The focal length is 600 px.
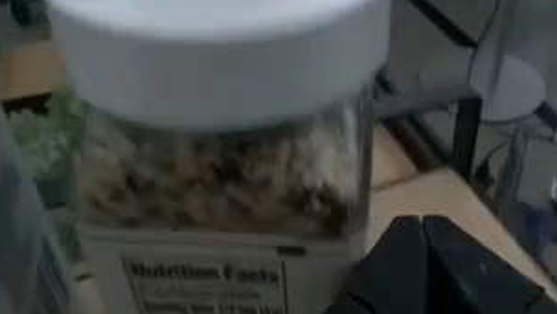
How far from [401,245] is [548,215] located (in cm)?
146.0

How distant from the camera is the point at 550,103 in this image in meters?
1.740

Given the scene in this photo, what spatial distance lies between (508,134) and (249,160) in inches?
65.58

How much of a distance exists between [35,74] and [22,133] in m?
0.239

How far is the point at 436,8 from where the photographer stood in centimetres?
222.5

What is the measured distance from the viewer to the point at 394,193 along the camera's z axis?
0.633 ft

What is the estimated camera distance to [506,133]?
5.352 ft

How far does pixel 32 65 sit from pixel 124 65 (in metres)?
0.472

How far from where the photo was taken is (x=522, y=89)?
5.826 feet

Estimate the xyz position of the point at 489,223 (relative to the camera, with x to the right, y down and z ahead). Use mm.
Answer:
(67, 21, 182)

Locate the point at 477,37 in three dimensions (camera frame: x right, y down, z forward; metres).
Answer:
(0.706, -0.425, 2.043)

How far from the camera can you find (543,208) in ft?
4.648

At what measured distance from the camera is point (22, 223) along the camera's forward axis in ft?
0.374

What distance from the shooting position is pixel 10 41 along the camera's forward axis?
205.6 centimetres

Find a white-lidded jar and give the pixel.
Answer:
(232,292)

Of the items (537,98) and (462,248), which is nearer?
(462,248)
